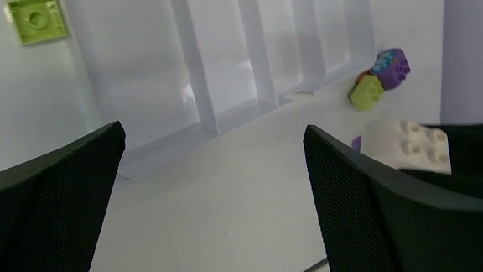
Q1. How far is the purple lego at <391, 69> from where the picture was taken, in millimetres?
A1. 474

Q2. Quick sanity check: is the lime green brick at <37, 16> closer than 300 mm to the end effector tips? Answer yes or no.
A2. Yes.

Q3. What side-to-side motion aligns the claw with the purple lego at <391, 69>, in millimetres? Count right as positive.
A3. 244

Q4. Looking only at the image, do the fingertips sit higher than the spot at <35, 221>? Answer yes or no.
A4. Yes.

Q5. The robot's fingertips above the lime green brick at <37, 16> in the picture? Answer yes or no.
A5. No.

